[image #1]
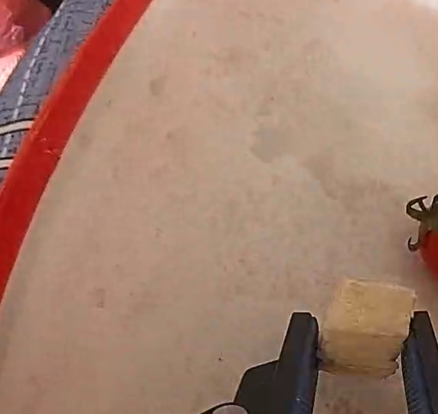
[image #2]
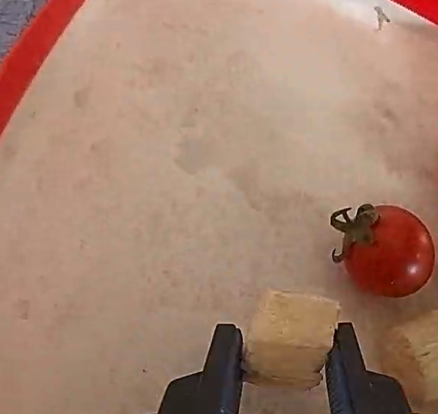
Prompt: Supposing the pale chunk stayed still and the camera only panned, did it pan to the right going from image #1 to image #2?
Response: Yes.

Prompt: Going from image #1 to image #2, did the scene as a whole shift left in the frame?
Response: Yes.

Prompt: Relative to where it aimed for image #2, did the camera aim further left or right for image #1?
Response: Left.

